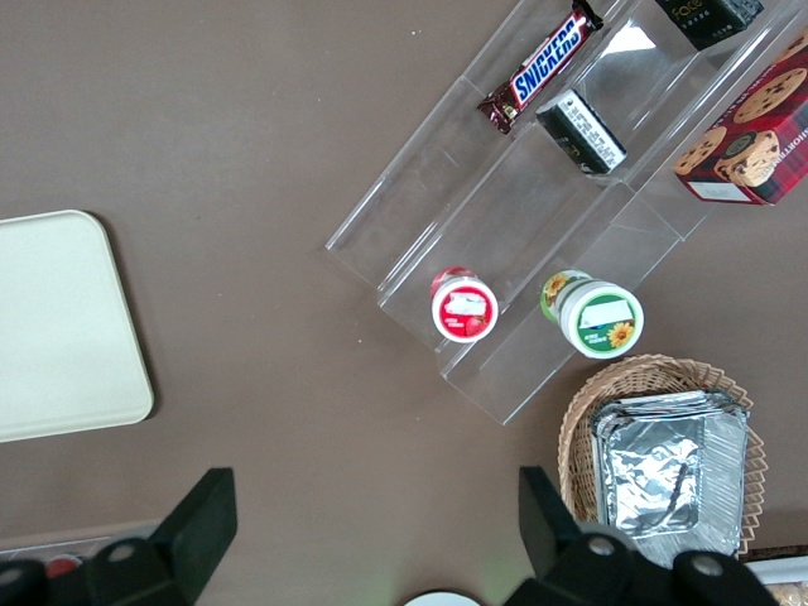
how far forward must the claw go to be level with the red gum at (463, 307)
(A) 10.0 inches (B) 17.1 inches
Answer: (A) 10.0 inches
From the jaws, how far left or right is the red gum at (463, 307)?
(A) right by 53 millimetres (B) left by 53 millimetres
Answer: (A) right by 53 millimetres
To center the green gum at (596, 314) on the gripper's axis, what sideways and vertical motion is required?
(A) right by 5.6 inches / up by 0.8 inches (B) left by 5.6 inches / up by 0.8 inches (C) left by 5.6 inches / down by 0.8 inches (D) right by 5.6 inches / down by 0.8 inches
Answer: (A) right by 5.6 inches / up by 0.8 inches
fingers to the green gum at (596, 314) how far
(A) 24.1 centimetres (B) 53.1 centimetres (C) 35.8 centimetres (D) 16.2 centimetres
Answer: (A) 24.1 centimetres
